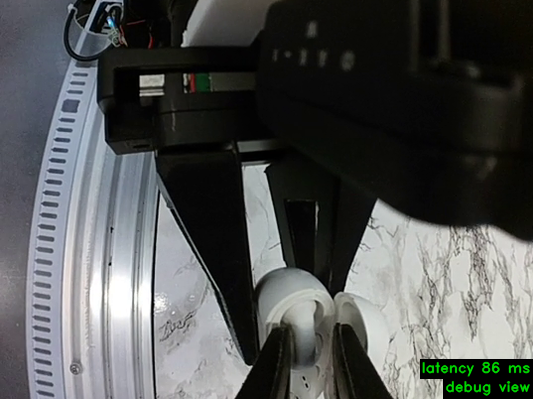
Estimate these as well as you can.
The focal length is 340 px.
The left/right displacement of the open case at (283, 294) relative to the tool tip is 1 centimeter to the left.
